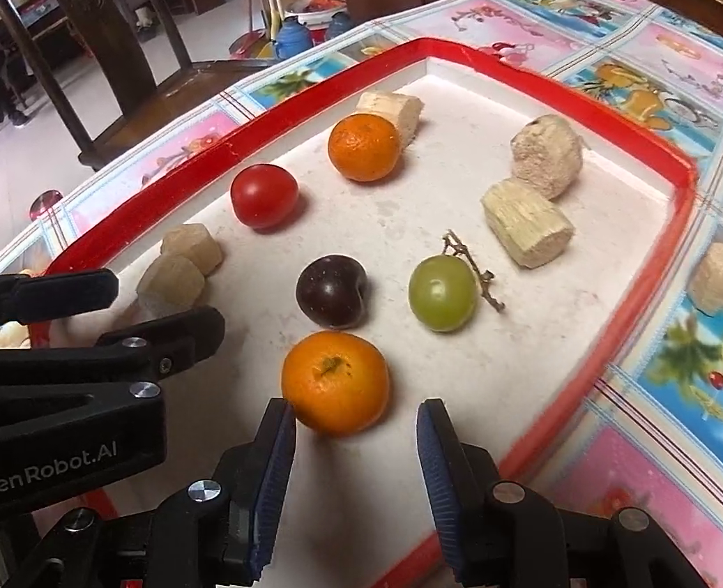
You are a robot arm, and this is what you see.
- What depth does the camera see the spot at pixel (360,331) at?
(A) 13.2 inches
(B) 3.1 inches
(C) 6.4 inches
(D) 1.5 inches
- C
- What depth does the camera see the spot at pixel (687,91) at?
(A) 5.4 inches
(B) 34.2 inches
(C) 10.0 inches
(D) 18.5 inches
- C
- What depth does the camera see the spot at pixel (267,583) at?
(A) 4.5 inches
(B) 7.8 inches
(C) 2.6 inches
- A
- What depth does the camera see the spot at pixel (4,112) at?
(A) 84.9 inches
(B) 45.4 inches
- A
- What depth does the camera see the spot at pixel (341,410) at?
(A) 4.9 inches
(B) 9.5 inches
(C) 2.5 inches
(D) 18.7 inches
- A
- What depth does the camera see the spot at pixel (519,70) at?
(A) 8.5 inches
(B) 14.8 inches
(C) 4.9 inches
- A
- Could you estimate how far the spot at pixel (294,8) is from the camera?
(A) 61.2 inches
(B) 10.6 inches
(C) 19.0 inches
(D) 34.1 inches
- A
